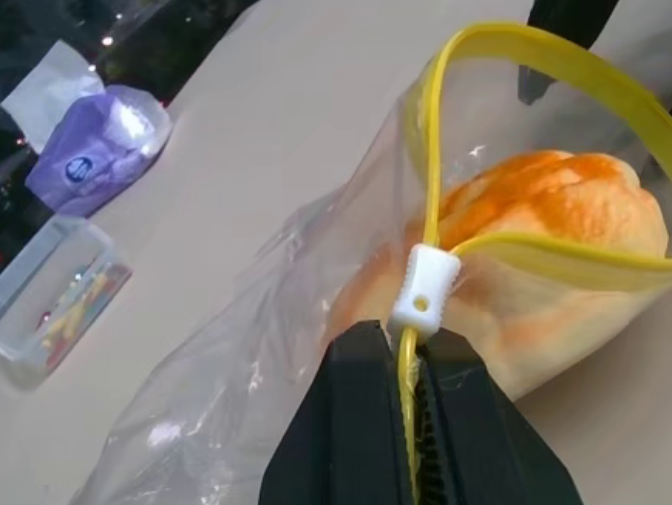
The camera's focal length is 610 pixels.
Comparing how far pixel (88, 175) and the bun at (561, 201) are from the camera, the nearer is the bun at (561, 201).
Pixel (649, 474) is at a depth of 12.3 cm.
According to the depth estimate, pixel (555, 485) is 6.3 cm from the camera.
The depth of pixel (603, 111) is 16.6 cm.
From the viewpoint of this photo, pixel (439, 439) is 6.8 cm away.
